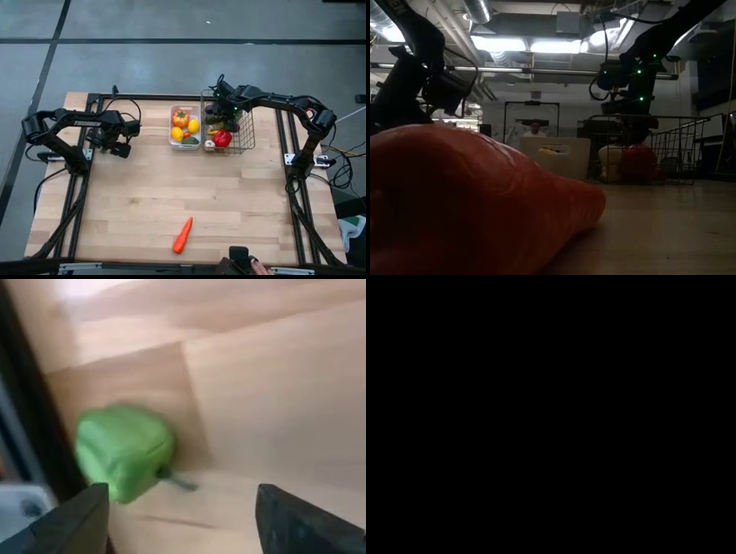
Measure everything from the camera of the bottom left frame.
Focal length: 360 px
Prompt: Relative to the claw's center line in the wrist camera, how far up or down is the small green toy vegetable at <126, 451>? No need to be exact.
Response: up 6 mm

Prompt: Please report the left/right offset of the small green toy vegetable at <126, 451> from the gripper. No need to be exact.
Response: left 15 mm

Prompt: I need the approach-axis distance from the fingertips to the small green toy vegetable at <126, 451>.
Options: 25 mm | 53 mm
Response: 25 mm

